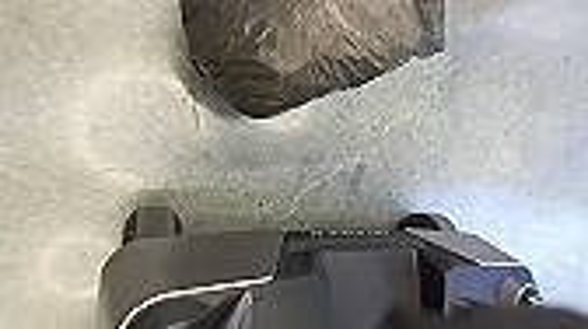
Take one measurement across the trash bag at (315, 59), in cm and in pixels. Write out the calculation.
Actual size ≈ 27.3 cm
Opposite edges: (194, 59), (407, 59)
Size in the image = 407 - 194 = 213 px
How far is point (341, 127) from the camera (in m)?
0.68
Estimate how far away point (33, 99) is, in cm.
46.5
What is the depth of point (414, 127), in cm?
77.3
